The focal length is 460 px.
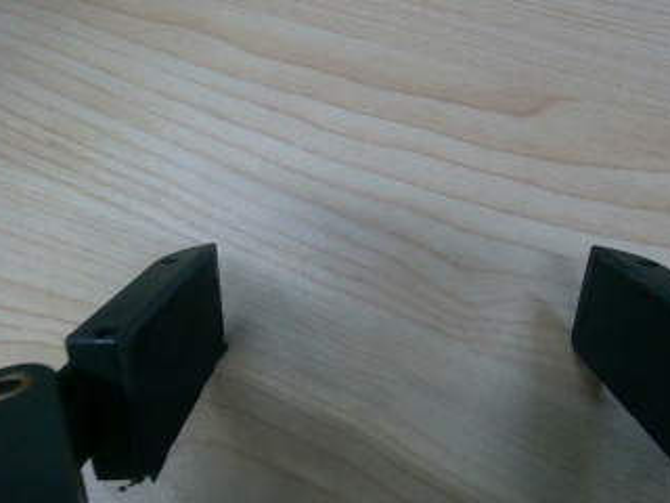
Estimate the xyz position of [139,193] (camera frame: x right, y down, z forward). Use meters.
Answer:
(-0.052, -0.015, 0.123)

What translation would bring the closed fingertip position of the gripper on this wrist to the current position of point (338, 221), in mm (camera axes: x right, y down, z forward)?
(-12, -14, 4)

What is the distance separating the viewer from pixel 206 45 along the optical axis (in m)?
0.15

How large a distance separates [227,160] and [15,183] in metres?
0.06

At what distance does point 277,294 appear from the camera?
0.11 metres

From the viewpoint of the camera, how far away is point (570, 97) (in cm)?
13.3

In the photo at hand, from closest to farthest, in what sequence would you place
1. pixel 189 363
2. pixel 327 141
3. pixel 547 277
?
pixel 189 363 → pixel 547 277 → pixel 327 141

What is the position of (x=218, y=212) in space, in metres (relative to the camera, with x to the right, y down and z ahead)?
(-0.030, -0.010, 0.119)

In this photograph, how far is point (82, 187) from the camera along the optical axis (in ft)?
0.41

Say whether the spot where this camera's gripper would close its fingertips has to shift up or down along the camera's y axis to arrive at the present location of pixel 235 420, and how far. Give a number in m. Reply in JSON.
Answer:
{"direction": "down", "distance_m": 0.028}

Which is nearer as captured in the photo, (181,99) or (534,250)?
(534,250)

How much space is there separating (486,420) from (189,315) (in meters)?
0.06

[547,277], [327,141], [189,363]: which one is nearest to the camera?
[189,363]

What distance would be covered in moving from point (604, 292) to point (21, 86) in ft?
0.55

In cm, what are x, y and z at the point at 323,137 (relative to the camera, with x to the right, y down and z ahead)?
(-0.3, -3.2, 12.9)

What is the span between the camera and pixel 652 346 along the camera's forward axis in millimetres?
68

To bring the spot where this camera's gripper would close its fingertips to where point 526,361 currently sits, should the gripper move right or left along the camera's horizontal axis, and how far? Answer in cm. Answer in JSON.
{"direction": "right", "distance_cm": 2.8}

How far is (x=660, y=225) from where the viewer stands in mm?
111

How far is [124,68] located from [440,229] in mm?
112

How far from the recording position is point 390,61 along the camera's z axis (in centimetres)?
14.3

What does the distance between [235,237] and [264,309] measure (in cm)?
2.1

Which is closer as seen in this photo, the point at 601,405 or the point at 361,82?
the point at 601,405

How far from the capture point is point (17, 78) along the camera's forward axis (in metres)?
0.15

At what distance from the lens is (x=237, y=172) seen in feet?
0.41

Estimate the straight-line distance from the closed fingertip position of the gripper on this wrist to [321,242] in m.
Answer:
0.02

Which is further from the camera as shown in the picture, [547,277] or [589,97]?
[589,97]
